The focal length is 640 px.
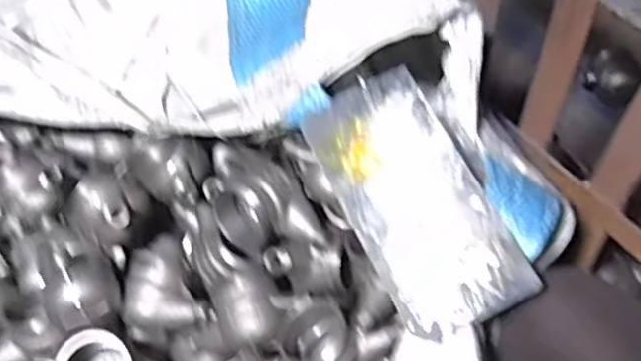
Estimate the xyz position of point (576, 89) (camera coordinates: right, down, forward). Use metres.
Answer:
(0.487, -0.172, 1.223)

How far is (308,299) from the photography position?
2.339ft

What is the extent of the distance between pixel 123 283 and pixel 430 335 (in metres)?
0.397

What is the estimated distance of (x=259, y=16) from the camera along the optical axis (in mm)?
706

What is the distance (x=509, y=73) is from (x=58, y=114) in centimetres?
88.8

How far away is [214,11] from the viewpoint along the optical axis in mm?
748

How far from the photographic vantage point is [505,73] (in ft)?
4.303

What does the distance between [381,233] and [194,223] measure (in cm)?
32.4

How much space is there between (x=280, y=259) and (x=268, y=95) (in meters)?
0.173

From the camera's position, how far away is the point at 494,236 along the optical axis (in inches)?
22.15

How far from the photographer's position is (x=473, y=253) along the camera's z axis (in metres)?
0.558

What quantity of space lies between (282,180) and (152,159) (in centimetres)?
17.1

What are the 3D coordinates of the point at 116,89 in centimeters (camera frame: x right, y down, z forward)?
(-24.4, -10.9, 76.5)

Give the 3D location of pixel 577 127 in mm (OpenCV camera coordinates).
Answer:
(494, -102, 1237)

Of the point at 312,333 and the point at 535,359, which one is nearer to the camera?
the point at 535,359

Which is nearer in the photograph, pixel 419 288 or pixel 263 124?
pixel 419 288

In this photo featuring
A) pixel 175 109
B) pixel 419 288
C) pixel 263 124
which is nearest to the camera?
pixel 419 288

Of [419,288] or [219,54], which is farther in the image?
[219,54]

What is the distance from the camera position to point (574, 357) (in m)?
0.558

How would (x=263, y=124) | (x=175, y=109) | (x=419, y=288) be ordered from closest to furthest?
(x=419, y=288), (x=263, y=124), (x=175, y=109)

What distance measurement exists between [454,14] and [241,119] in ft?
0.816

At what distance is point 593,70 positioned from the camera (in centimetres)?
116.9

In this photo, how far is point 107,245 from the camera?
2.596 feet
